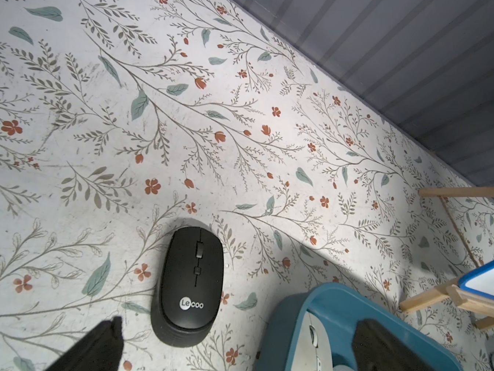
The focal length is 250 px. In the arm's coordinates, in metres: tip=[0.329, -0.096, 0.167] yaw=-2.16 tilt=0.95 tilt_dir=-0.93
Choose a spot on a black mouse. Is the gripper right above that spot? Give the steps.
Black mouse: pixel (189, 286)
Spot straight below the gripper: (170, 317)
Gap right in the picture ~ 0.014 m
Gap up in the picture ~ 0.022 m
Picture right, in the arm's axes = (cos(yaw), sin(yaw)) = (cos(-2.16), sin(-2.16)) = (-0.556, -0.831)
Picture up, in the arm's axes = (-sin(yaw), cos(yaw)) = (0.831, -0.556)
Move = gap right * picture right + gap up * picture up = 0.014 * (-0.556, -0.831) + 0.022 * (0.831, -0.556) = (0.010, -0.024) m
Target = tip + move = (0.329, -0.096) + (0.010, -0.024) = (0.339, -0.120) m
Distance to move = sqrt(0.010**2 + (-0.024)**2) = 0.026 m
Lined up (within 0.02 m)? 0.026 >= 0.02, so no
